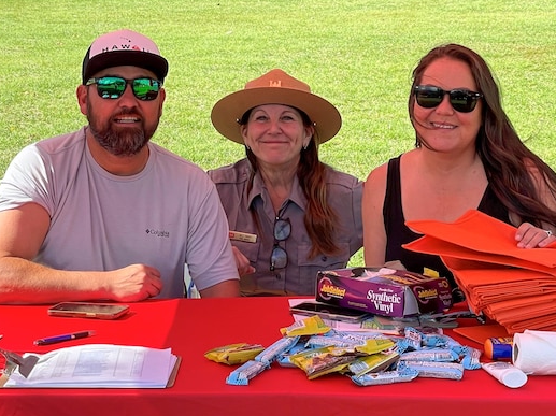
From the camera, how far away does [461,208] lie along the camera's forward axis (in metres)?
3.21

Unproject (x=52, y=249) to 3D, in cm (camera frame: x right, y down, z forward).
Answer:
(-66, 12, 313)

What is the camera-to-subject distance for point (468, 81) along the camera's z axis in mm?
3097

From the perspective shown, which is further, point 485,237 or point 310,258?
point 310,258

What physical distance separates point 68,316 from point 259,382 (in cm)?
71

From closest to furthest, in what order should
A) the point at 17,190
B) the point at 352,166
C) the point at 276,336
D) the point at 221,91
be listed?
the point at 276,336 < the point at 17,190 < the point at 352,166 < the point at 221,91

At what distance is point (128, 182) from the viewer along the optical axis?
315 centimetres

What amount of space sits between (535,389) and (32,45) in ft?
52.8

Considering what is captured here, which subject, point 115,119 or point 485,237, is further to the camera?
point 115,119

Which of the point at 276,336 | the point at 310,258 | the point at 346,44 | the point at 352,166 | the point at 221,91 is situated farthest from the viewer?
the point at 346,44

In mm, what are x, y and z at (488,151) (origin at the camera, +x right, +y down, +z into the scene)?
(626, -169, 3193)

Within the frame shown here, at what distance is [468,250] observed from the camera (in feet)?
8.20

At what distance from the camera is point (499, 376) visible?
2.12 meters

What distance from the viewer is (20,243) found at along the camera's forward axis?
3007mm

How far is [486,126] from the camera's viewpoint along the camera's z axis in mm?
3167

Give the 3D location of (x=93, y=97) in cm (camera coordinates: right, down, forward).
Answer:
(-53, -32, 310)

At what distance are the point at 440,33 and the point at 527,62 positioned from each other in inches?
143

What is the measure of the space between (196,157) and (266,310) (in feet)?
22.2

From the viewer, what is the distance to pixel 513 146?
126 inches

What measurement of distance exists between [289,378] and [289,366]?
0.25ft

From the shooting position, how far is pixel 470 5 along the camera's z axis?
2366 cm

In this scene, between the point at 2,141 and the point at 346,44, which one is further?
the point at 346,44

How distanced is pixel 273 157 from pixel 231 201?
28 cm
